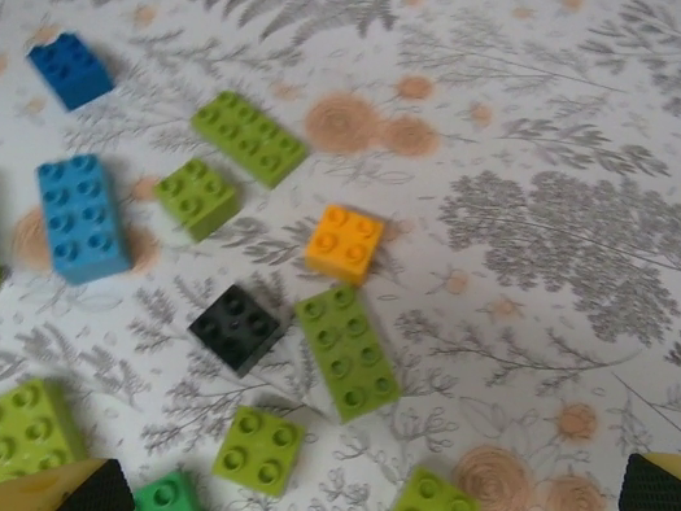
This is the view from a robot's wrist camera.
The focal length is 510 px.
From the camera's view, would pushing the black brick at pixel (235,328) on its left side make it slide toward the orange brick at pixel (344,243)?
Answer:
yes
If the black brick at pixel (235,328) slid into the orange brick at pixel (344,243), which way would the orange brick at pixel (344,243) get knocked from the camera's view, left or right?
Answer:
right
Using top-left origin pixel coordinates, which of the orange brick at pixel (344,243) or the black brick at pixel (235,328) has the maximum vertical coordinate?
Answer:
the black brick
